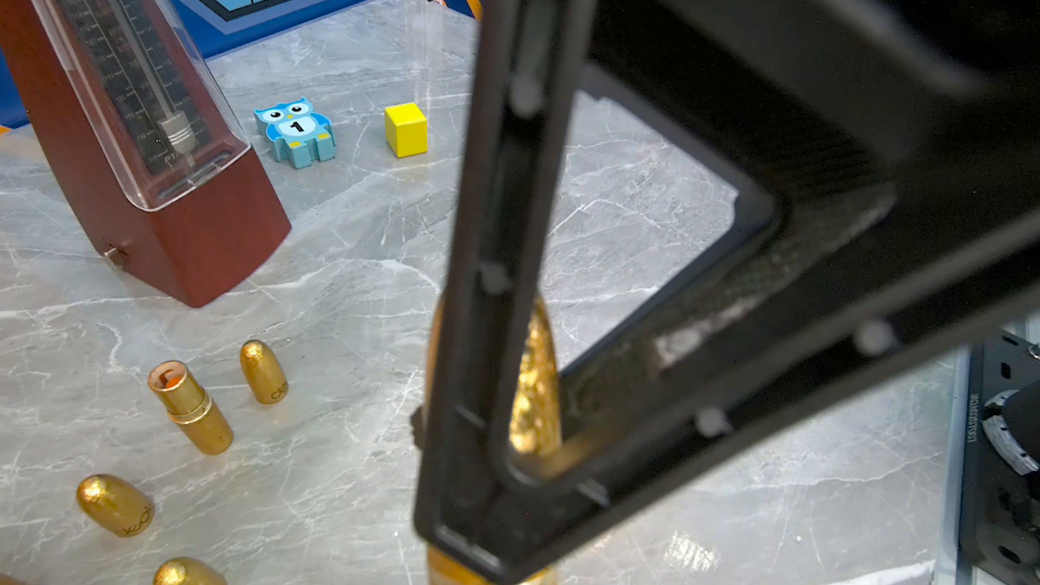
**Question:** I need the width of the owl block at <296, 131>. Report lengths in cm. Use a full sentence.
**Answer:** To fit around the owl block at <296, 131>, the fingers should spread 5.0cm.

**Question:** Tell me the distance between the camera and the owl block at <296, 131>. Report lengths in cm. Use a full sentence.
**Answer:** The camera is separated from the owl block at <296, 131> by 40.0cm.

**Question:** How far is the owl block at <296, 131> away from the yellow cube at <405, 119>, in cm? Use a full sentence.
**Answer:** The real-world distance between the owl block at <296, 131> and the yellow cube at <405, 119> is approximately 9.1cm.

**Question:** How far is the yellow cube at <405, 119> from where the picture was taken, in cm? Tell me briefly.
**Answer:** The yellow cube at <405, 119> is at a depth of 40.8cm.

